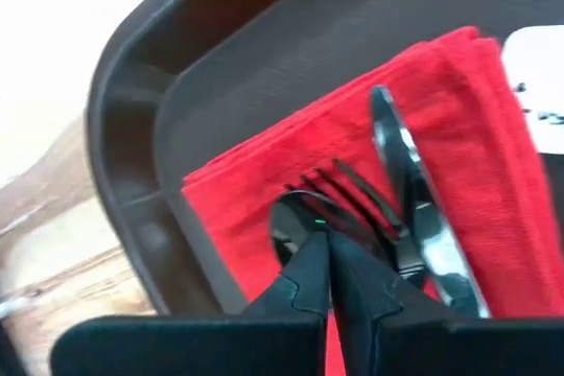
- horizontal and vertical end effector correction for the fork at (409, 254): Right 0.028 m; down 0.007 m.
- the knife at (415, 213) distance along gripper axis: 0.009 m.
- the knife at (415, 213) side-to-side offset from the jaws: Right 0.029 m.
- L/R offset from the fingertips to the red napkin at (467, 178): Right 0.042 m.
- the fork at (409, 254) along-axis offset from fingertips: 0.008 m.
